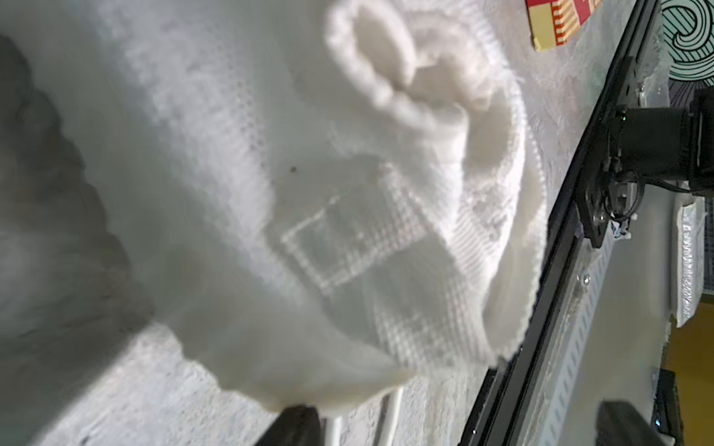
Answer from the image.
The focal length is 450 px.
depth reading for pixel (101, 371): 12.9 cm.
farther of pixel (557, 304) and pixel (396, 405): Pixel (557, 304).
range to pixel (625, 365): 48.9 cm.
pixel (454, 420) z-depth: 23.7 cm.
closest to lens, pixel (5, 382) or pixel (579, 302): Pixel (5, 382).
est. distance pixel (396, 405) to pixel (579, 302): 22.3 cm.
